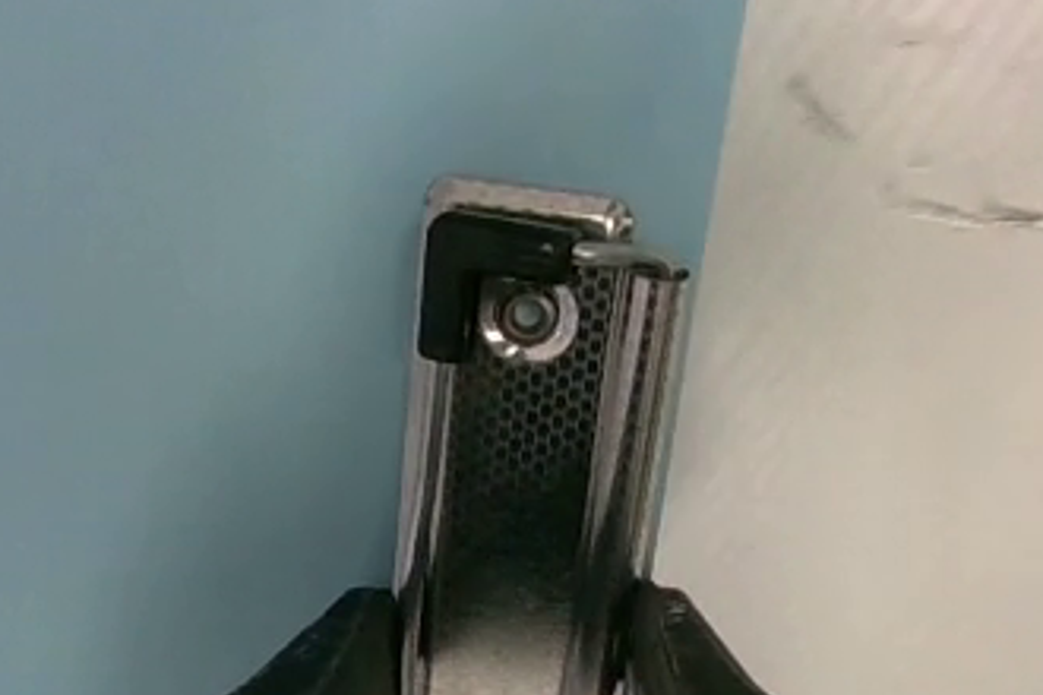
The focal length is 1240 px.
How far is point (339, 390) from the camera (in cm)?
19.1
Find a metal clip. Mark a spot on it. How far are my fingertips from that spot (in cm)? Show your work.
Where the fingertips would meet: at (513, 623), depth ≈ 14.9 cm
Metal clip: at (548, 320), depth ≈ 13.9 cm
Ahead = object depth - fingertip depth = 13.9 - 14.9 = -1.0 cm
Right of the fingertips ≈ 0.4 cm
Down from the fingertips ≈ -3.5 cm
Straight-line distance = √(ahead² + right² + down²) = √((-1.0)² + 0.4² + (-3.5)²) = 3.7 cm
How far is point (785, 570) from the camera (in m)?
0.203
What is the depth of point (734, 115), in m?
0.175
